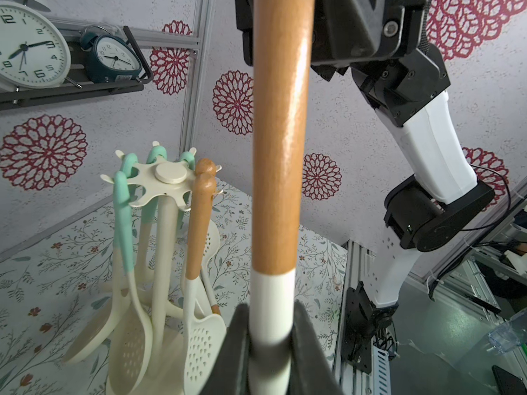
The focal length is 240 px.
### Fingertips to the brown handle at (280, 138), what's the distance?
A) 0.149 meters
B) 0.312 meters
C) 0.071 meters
C)

